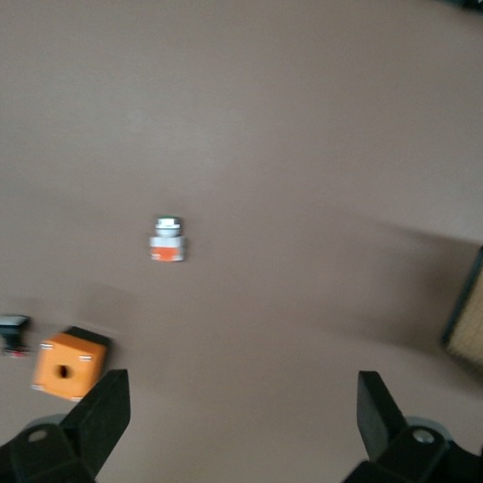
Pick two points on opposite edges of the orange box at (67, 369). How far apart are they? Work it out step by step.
True size ≈ 10.0 cm
Endpoints: (60, 397), (80, 328)
Apparent size = sqrt((80 - 60)^2 + (397 - 328)^2) = 72 px
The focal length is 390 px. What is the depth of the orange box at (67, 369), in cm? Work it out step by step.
Distance from the camera = focal length * true size / apparent size = 390 * 10.0 / 72 = 54.2 cm
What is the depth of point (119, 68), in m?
0.549
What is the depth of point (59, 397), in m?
0.623
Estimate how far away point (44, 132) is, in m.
0.568
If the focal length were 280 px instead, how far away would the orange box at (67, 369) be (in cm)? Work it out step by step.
Distance from the camera = focal length * true size / apparent size = 280 * 10.0 / 72 = 38.9 cm
